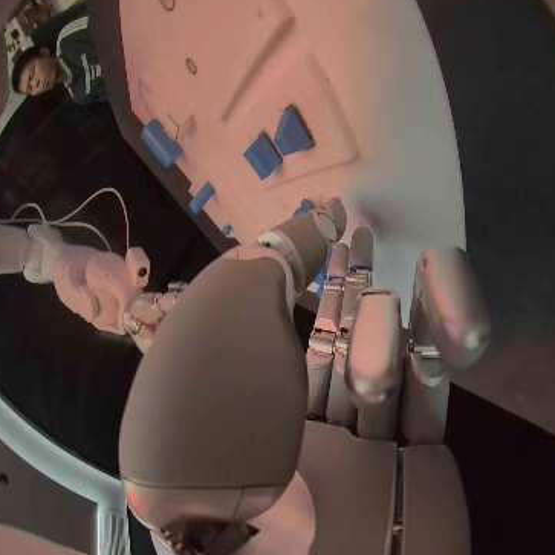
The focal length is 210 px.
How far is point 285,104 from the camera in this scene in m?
0.11

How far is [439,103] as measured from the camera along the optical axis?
61 millimetres

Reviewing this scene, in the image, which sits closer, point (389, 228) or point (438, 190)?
point (438, 190)

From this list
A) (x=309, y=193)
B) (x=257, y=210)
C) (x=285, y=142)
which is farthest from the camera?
(x=257, y=210)

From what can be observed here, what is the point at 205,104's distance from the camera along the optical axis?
6.17 inches

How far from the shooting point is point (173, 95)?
0.18 m

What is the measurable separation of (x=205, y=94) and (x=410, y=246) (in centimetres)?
18.8

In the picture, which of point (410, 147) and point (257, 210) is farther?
point (257, 210)

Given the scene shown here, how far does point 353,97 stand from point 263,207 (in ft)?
0.52

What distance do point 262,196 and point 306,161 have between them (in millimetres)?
95

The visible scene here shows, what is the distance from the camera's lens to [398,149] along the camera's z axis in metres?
0.09

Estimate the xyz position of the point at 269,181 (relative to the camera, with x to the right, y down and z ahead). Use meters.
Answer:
(-0.007, -0.067, 0.176)

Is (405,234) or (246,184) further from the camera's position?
(246,184)

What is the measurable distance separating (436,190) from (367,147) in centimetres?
4.2

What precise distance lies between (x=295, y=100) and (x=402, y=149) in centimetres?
6.1

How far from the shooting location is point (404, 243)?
0.418ft

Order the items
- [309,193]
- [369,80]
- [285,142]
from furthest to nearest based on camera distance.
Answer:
[309,193] > [285,142] > [369,80]

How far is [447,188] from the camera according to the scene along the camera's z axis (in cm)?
8.2

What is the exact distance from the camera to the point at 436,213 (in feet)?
0.31

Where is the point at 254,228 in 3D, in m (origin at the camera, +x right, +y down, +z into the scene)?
(-0.032, -0.055, 0.291)

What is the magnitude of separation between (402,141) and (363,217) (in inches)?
2.34

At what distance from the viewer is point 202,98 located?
0.516ft

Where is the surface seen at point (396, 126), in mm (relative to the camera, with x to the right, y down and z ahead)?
(57, -60, 83)
